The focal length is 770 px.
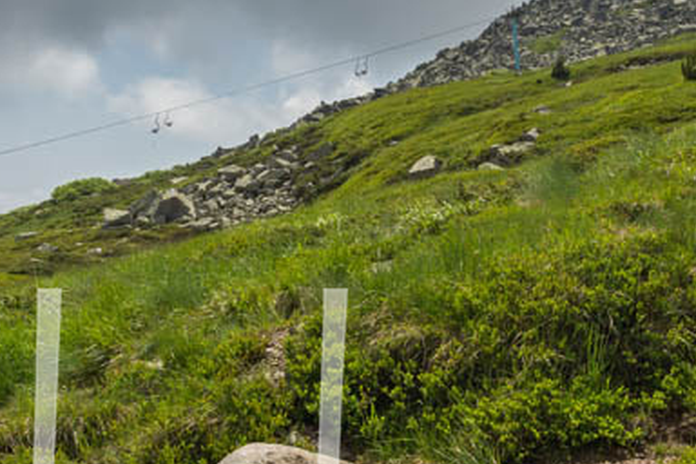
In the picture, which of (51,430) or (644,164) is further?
(644,164)

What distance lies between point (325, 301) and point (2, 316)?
622 cm

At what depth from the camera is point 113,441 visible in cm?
759

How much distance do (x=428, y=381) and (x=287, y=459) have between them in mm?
1737

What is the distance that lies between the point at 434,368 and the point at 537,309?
3.86ft

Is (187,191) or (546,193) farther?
(187,191)

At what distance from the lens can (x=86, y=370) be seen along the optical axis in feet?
30.2

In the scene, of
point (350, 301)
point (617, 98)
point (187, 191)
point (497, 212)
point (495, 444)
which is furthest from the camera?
point (187, 191)

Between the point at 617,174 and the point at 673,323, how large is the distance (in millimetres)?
5581

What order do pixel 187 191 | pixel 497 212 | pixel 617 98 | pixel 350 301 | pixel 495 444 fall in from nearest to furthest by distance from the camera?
1. pixel 495 444
2. pixel 350 301
3. pixel 497 212
4. pixel 617 98
5. pixel 187 191

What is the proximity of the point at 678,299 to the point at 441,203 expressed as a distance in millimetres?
7396

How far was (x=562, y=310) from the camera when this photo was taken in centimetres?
744

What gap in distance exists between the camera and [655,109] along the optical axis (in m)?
40.0

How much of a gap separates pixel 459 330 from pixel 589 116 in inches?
1601

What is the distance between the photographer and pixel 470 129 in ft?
203

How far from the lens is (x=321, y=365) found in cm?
776

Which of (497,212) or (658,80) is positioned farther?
(658,80)

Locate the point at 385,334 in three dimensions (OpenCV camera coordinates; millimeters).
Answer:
(383, 1064, 7881)

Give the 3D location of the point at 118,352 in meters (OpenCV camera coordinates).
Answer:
(-2.81, 1.49, 9.40)

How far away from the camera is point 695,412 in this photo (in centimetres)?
659

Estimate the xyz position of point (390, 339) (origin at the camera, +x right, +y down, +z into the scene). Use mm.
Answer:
(433, 1103, 7762)

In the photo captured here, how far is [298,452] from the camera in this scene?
6313 mm

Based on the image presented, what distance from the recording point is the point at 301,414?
7506 millimetres
